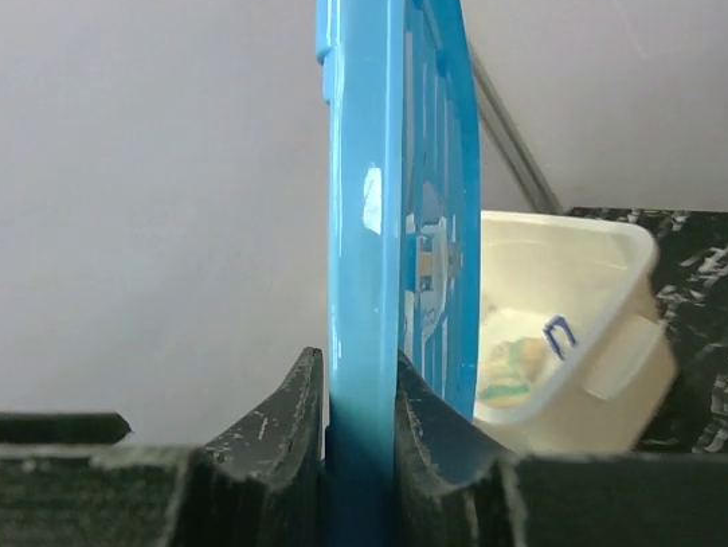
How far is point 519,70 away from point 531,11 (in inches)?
3.49

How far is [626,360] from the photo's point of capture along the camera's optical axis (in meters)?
0.430

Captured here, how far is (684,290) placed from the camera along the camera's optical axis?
2.018 ft

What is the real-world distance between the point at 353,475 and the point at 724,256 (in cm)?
66.7

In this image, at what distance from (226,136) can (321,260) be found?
0.190 meters

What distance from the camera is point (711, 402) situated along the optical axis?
50.6cm

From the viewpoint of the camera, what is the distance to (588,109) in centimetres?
67.9

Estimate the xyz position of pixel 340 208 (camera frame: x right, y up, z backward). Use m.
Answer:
(-0.005, 0.013, -0.106)

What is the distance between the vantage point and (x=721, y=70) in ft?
1.749

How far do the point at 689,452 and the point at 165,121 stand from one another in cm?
62.1

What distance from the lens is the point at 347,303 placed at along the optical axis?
0.106m

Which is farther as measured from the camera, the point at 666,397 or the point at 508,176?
the point at 508,176

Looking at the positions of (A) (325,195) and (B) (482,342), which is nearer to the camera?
(A) (325,195)

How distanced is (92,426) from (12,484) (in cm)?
27.9

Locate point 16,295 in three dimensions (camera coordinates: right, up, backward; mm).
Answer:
(-343, -21, -514)

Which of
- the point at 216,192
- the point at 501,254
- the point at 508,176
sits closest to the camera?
the point at 216,192

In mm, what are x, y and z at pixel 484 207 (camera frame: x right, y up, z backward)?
(186, 102, -822)

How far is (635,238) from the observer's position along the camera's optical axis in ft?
1.539

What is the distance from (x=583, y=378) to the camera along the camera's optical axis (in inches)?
16.93

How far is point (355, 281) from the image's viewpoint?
0.347 feet

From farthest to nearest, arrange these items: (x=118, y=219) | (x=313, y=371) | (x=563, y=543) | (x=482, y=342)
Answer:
(x=482, y=342) > (x=118, y=219) > (x=313, y=371) > (x=563, y=543)

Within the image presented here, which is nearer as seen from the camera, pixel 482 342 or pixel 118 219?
pixel 118 219

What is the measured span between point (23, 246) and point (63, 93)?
0.154 meters
